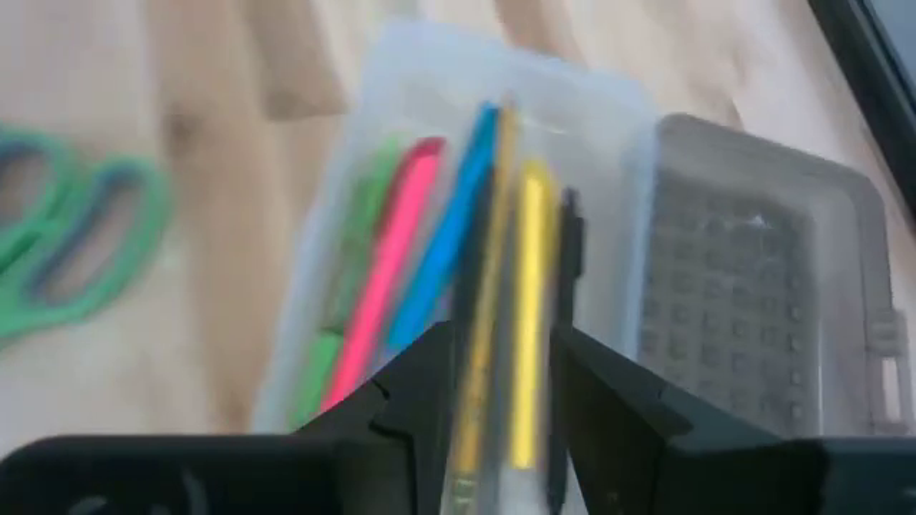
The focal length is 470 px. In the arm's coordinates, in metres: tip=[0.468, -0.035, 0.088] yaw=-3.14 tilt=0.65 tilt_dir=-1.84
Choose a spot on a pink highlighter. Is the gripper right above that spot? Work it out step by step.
Pink highlighter: at (421, 162)
Spot straight below the gripper: (439, 360)
Error right in the image ≈ -0.012 m
Error up in the image ≈ 0.087 m
Image right, in the arm's axes = (cos(yaw), sin(yaw)) = (cos(-3.14), sin(-3.14)) = (-1.000, -0.002)
Image up, in the arm's axes = (-sin(yaw), cos(yaw)) = (0.002, -1.000)
Move = error right × image right + error up × image up = -0.012 × (-1.000, -0.002) + 0.087 × (0.002, -1.000) = (0.012, -0.087) m
New position = tip + move = (0.468, -0.035) + (0.012, -0.087) = (0.480, -0.122) m
Length of the move = √(0.012² + (-0.087)²) = 0.088 m
Lined up (within 0.02 m)? 0.088 ≥ 0.02, so no
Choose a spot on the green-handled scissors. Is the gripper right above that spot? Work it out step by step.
Green-handled scissors: at (43, 238)
Spot straight below the gripper: (439, 360)
Error right in the image ≈ -0.156 m
Error up in the image ≈ 0.043 m
Image right, in the arm's axes = (cos(yaw), sin(yaw)) = (cos(-3.14), sin(-3.14)) = (-1.000, -0.002)
Image up, in the arm's axes = (-sin(yaw), cos(yaw)) = (0.002, -1.000)
Move = error right × image right + error up × image up = -0.156 × (-1.000, -0.002) + 0.043 × (0.002, -1.000) = (0.156, -0.043) m
New position = tip + move = (0.468, -0.035) + (0.156, -0.043) = (0.624, -0.078) m
Length of the move = √(0.156² + (-0.043)²) = 0.162 m
Lined up (within 0.02 m)? 0.162 ≥ 0.02, so no
